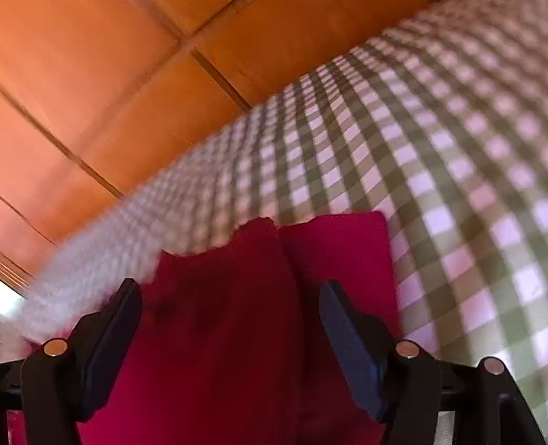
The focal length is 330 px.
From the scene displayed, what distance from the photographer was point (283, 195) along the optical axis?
0.284 meters

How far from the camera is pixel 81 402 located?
0.058 metres

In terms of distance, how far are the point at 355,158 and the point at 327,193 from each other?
0.120ft

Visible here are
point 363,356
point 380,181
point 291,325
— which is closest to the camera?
point 363,356

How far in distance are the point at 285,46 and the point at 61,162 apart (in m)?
0.558

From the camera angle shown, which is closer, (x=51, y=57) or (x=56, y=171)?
(x=51, y=57)

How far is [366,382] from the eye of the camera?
2.97 inches

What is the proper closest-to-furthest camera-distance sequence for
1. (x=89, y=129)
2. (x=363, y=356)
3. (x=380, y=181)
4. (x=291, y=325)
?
(x=363, y=356) → (x=291, y=325) → (x=380, y=181) → (x=89, y=129)

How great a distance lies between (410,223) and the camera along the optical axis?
181 mm

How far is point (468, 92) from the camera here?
0.212 m

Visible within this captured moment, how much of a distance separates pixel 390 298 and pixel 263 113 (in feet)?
1.236

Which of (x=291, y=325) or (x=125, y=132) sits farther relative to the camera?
(x=125, y=132)

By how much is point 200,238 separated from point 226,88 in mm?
332

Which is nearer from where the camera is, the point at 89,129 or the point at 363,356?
the point at 363,356

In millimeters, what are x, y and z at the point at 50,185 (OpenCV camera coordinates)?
(-561, -90, 678)

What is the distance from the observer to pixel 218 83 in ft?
1.748

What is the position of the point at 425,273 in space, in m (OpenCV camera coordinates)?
(0.080, 0.027, 0.155)

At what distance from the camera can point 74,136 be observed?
0.580 metres

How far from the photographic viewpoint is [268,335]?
17.9 cm

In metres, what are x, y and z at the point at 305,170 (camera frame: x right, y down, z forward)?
(0.029, -0.046, 0.286)

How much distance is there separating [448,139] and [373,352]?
0.180 m

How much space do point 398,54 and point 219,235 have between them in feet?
0.907

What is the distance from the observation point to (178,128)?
0.600 m
